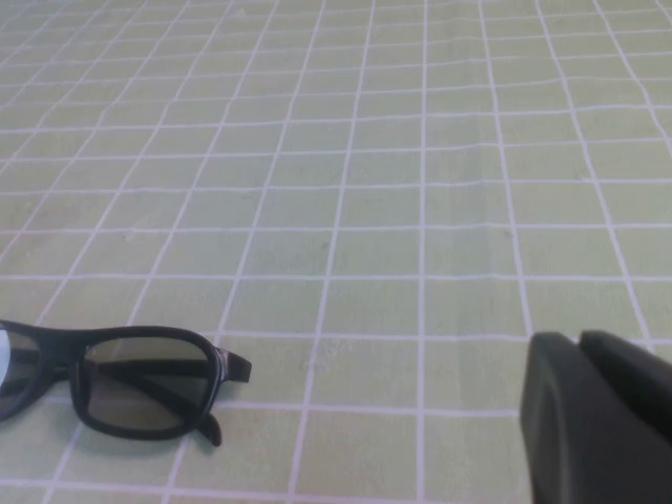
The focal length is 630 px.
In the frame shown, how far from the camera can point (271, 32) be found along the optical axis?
662mm

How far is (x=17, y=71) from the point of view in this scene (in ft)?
2.08

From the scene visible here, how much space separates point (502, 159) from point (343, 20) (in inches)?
12.44

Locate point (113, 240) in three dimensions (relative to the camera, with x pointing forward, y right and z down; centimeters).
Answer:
(40.2, -13.8, -1.6)

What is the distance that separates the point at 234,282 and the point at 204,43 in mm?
382

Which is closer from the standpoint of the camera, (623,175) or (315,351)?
(315,351)

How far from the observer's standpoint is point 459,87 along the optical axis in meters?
0.53

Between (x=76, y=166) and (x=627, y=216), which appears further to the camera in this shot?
(x=76, y=166)

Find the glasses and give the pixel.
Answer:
(119, 376)

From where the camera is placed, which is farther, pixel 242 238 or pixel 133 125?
pixel 133 125

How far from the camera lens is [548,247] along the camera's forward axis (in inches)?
14.15

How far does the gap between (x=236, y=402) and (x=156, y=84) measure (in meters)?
0.39

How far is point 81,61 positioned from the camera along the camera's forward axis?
2.097ft

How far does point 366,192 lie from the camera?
1.377 feet

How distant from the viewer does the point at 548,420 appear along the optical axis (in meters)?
0.11

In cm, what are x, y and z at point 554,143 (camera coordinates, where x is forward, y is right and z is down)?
(44.4, 15.3, -8.5)

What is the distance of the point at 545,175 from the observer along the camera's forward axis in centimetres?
41.4

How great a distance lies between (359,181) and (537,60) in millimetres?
230
